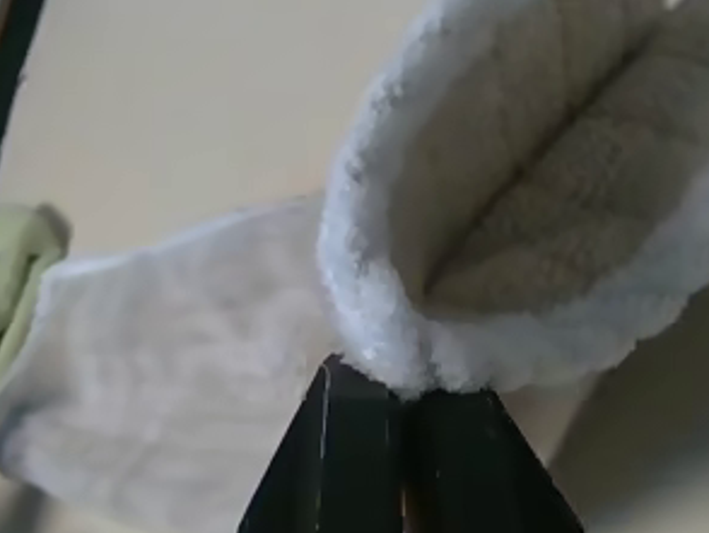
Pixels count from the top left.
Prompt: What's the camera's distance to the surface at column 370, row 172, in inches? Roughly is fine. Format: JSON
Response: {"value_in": 5}

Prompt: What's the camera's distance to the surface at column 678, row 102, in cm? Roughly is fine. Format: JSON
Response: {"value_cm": 14}

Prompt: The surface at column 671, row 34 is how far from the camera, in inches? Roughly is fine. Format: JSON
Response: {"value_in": 6}

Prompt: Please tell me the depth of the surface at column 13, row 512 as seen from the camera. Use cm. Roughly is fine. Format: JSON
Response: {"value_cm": 50}

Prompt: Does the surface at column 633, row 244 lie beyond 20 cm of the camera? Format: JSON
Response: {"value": false}

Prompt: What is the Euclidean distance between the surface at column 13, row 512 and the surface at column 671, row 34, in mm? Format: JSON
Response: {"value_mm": 452}

